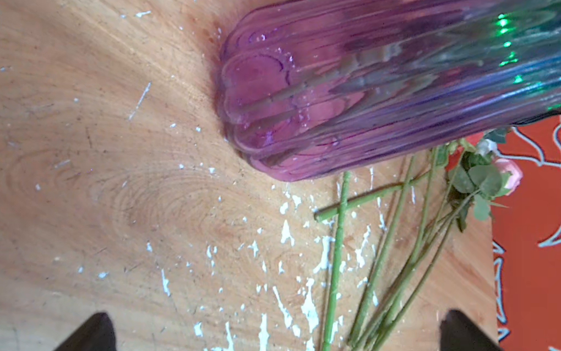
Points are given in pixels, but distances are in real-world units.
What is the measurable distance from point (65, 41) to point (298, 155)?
0.122m

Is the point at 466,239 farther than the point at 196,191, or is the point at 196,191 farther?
the point at 466,239

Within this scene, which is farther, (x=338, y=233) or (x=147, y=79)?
(x=338, y=233)

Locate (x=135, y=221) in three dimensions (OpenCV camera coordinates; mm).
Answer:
(-68, 19, 178)

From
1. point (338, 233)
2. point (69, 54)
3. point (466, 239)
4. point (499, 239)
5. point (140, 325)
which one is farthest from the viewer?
point (499, 239)

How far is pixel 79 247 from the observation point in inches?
6.23

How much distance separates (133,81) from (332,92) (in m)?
0.098

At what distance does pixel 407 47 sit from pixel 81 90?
0.144m

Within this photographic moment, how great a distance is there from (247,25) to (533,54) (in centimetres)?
13.4

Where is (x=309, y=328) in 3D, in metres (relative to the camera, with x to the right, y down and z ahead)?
(0.020, 0.097, 0.275)

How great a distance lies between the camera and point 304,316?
0.891 ft

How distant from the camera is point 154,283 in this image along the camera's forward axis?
185 mm

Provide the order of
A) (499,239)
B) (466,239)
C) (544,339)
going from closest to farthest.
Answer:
(466,239) < (544,339) < (499,239)

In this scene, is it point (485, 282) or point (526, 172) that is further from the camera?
point (526, 172)

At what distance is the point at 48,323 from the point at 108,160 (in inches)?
2.46

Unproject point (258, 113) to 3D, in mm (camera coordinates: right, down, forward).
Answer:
(-12, -32, 198)

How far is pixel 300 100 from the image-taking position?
0.610 ft

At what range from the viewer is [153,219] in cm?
18.5

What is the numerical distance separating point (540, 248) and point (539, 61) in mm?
746

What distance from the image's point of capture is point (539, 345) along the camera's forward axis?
0.702 meters

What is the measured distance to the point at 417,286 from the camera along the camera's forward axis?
395 mm

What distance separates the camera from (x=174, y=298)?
193 millimetres

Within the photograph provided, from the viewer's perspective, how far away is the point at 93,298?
6.40 inches
